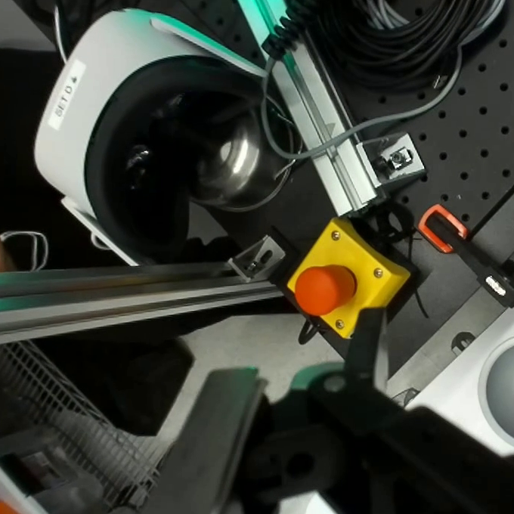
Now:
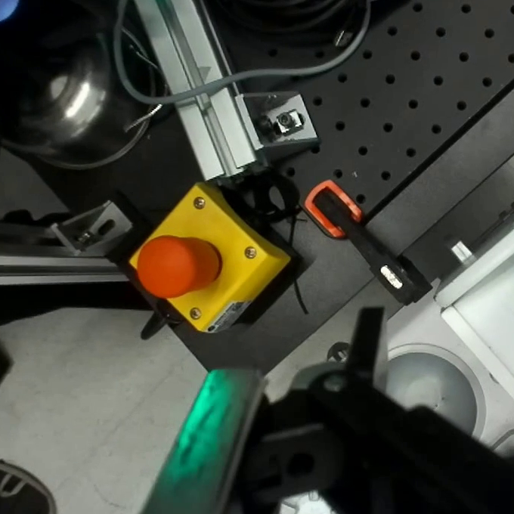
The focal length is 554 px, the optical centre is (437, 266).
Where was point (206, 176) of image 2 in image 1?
[338, 211]
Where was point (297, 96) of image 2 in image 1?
[405, 135]
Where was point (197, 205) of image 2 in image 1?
[334, 238]
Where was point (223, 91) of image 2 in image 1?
[346, 142]
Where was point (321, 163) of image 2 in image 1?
[430, 190]
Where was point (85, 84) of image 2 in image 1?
[244, 146]
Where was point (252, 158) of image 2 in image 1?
[373, 194]
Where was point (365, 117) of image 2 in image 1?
[464, 146]
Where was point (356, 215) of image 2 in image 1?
[462, 233]
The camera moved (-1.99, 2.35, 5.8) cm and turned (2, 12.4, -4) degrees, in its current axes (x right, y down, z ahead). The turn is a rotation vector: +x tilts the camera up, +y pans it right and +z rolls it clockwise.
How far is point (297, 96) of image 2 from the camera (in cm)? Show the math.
Same point in image 1: (405, 135)
Lens distortion: small
Corrected for the turn = (405, 135) rotated by (-2, -12.4, 4) degrees = (291, 145)
Shift in y = 145 - 96 = 49 px
Pixels from centre = 145 - 266 = -121 px
Depth = (focal length * move down - pixels from centre * move ahead) / shift = (554 * 2.35 - (-121) * 5.8) / 49 = (1301.9 - (-701.8)) / 49 = 2003.7 / 49 = 40.9 cm
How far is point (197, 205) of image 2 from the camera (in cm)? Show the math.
Same point in image 1: (334, 238)
Lens distortion: small
Corrected for the turn = (334, 238) rotated by (-2, -12.4, 4) degrees = (205, 244)
Shift in y = 244 - 205 = 39 px
Pixels from centre = 244 - 266 = -22 px
Depth = (focal length * move down - pixels from centre * move ahead) / shift = (554 * 2.35 - (-22) * 5.8) / 39 = (1301.9 - (-127.6)) / 39 = 1429.5 / 39 = 36.7 cm
